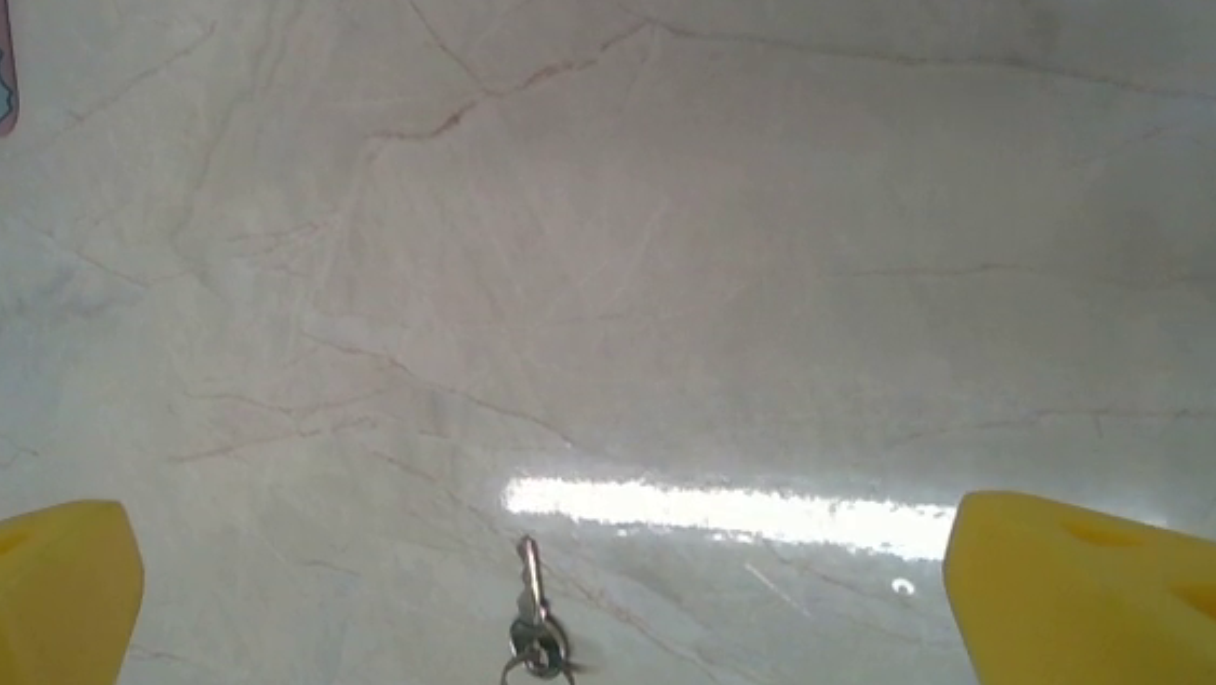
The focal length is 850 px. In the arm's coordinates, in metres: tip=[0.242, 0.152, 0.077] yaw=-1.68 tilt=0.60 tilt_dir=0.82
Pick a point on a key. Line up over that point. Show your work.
Key: pixel (532, 651)
Spot straight below the gripper: (722, 374)
Error right in the picture ≈ -0.041 m
Error up in the picture ≈ -0.067 m
Picture right, in the arm's axes = (cos(yaw), sin(yaw)) = (cos(-1.68), sin(-1.68)) = (-0.109, -0.994)
Picture up, in the arm's axes = (-sin(yaw), cos(yaw)) = (0.994, -0.109)
Move = error right × picture right + error up × picture up = -0.041 × (-0.109, -0.994) + (-0.067) × (0.994, -0.109) = (-0.062, 0.048) m
Target = tip + move = (0.242, 0.152) + (-0.062, 0.048) = (0.180, 0.200) m
Length of the move = √((-0.062)² + 0.048²) = 0.078 m
Lined up to begin with (within 0.02 m)? 0.078 ≥ 0.02, so no
